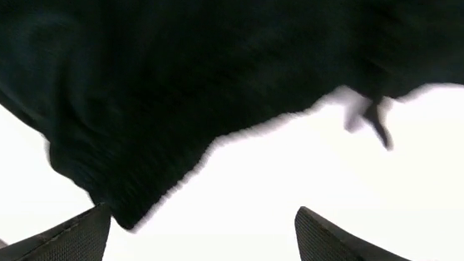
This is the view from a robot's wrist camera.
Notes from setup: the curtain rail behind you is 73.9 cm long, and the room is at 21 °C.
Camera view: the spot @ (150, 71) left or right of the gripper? Left
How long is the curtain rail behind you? The curtain rail is 73.9 cm long.
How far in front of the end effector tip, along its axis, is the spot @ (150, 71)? Around 6.0 cm
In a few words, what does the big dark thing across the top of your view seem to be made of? Soft fabric
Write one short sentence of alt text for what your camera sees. A blurry close-up of dark, crumpled cloth on a bright white surface, with two dark gripper tips at the bottom edge.
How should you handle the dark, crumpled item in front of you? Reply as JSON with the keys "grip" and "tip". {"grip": "pinch a fold or edge between the fingers", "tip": "lift slowly so it doesn't slip or snag"}
